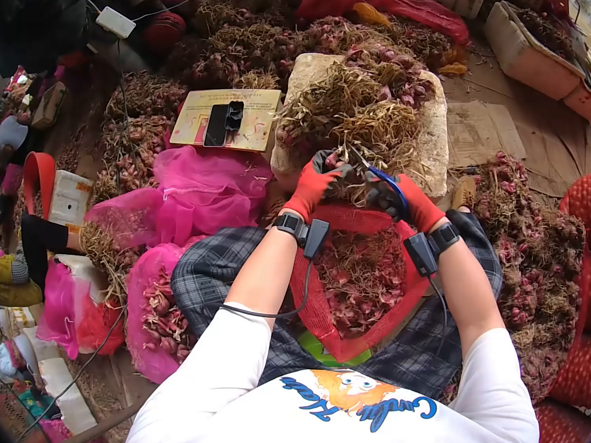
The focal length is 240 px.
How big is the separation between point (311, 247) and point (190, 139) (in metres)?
0.623

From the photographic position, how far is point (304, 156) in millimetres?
557

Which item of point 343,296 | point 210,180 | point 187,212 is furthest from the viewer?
point 210,180

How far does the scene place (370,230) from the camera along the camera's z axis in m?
0.531

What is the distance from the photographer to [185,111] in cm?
78.5

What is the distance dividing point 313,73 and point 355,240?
18.43 inches

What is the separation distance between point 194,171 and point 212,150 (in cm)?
9.3

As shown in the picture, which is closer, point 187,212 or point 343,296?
point 343,296

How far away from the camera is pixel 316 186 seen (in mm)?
430

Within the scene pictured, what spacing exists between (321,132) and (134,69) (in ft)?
3.689

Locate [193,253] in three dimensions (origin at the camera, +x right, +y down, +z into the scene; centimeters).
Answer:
(-21.2, 6.8, 46.8)

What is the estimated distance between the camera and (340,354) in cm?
47.1

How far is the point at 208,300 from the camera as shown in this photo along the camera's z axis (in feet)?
1.348

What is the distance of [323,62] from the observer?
58.0 centimetres

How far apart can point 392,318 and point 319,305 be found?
6.59 inches

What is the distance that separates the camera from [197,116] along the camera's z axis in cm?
76.5

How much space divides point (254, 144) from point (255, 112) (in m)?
0.125

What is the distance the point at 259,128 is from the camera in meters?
0.720

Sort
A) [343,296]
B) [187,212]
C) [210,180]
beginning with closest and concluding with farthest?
1. [343,296]
2. [187,212]
3. [210,180]

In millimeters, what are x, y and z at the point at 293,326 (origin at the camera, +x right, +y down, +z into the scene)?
(-8, 356, 768)

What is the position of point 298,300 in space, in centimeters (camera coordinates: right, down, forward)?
(0.6, 17.3, 51.3)

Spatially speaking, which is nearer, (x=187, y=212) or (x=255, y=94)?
(x=187, y=212)

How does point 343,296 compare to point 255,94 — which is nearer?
point 343,296
